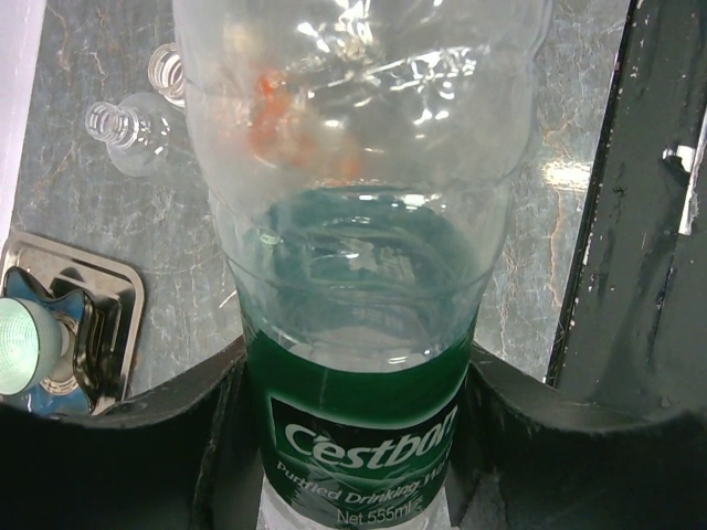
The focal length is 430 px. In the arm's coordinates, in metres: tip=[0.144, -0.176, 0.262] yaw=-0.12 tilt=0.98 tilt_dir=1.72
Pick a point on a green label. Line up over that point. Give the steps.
Green label: pixel (357, 444)
Where the gripper would land: (461, 299)
Error right in the image ~ 0.025 m, ignoring height (the point only appears left of the landing spot because of the viewpoint)
Error up in the image ~ -0.018 m
Image right, in the arm's axes = (cos(yaw), sin(yaw)) = (cos(-0.12), sin(-0.12)) = (0.993, -0.120)
Image up, in the arm's axes = (-sin(yaw), cos(yaw)) = (0.120, 0.993)
Move = error right * image right + error up * image up = 0.025 * (0.993, -0.120) + (-0.018) * (0.120, 0.993) = (0.023, -0.021) m
Goal = tip + move = (0.144, -0.176) + (0.023, -0.021) = (0.167, -0.197) m
Length of the move = sqrt(0.023**2 + (-0.021)**2) = 0.031 m
Lined up before the move (within 0.02 m)? 0.031 >= 0.02, so no
